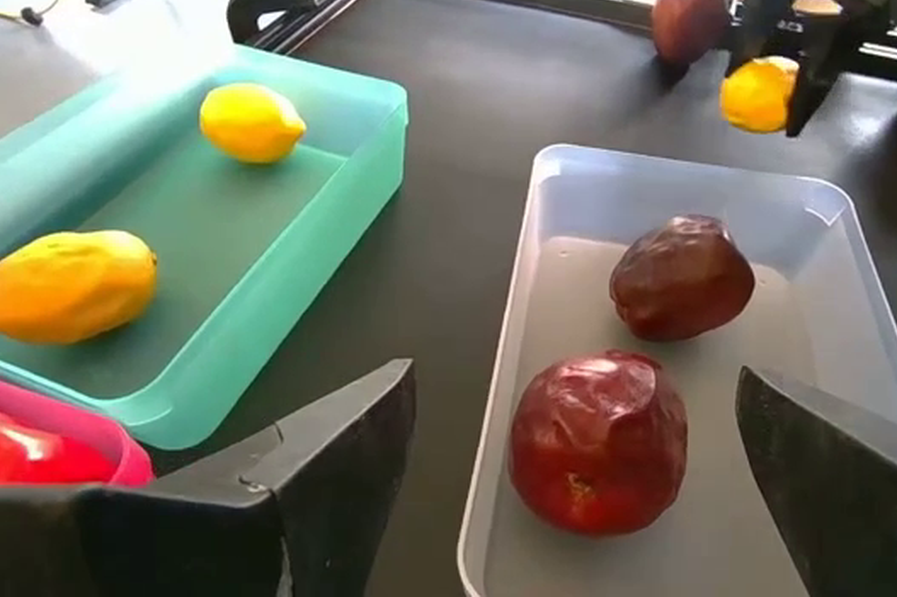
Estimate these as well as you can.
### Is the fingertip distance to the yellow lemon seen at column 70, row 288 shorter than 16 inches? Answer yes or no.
Yes.

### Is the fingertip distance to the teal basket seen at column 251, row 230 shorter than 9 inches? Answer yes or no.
No.

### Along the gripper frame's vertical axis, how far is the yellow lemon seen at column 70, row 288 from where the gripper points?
1.2 inches down.

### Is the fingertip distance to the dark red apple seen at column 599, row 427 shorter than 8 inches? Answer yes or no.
Yes.

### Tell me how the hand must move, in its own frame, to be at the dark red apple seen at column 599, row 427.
0.8 inches to the right, then 2.2 inches down, then 2.9 inches forward.

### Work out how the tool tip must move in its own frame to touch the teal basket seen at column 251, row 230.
7.2 inches to the left, then 1.0 inches down, then 9.9 inches forward.

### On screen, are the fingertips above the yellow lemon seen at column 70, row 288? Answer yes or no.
No.

